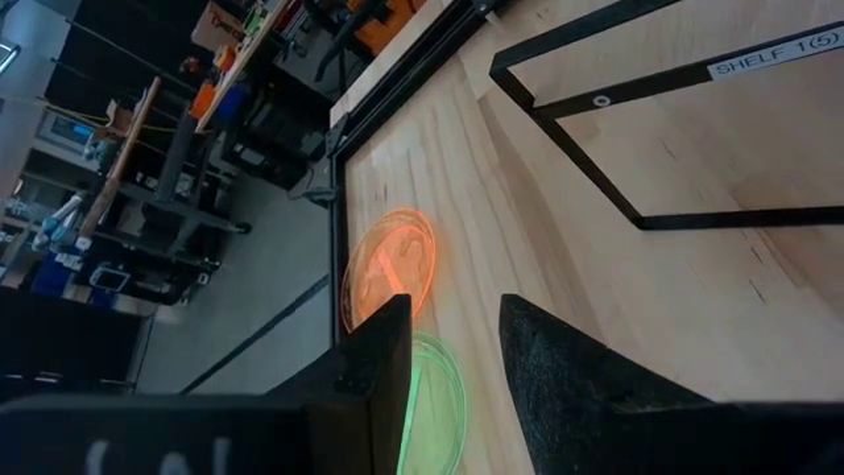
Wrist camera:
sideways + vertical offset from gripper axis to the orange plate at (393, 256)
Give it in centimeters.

left by 4.9 centimeters; down by 13.2 centimeters

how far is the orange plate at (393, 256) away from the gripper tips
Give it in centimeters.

39.4 centimeters

